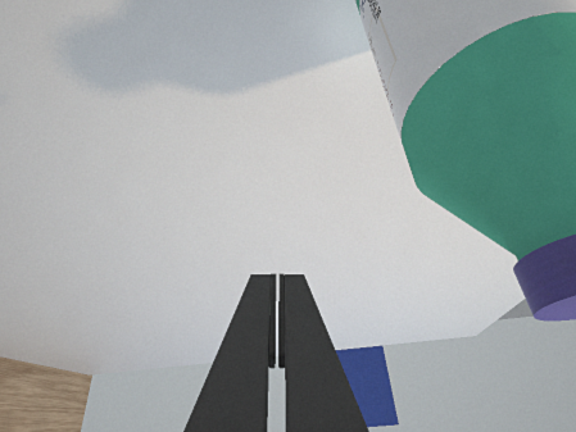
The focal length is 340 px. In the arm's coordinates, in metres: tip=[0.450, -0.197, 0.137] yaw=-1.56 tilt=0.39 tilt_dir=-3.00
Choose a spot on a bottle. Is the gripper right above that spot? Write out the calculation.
Bottle: at (509, 99)
Spot straight below the gripper: (263, 19)
Offset right in the image: about 0.059 m
Offset up in the image: about 0.043 m (as if seen from straight overhead; perspective puts the point's pixel below the landing spot)
Image right, in the arm's axes = (cos(yaw), sin(yaw)) = (cos(-1.56), sin(-1.56)) = (0.011, -1.000)
Image up, in the arm's axes = (-sin(yaw), cos(yaw)) = (1.000, 0.011)
Move = offset right * image right + offset up * image up = 0.059 * (0.011, -1.000) + 0.043 * (1.000, 0.011) = (0.044, -0.059) m
Target = tip + move = (0.450, -0.197) + (0.044, -0.059) = (0.494, -0.256) m
Length of the move = sqrt(0.044^2 + (-0.059)^2) = 0.074 m
Lined up (within 0.02 m)? 0.074 >= 0.02, so no
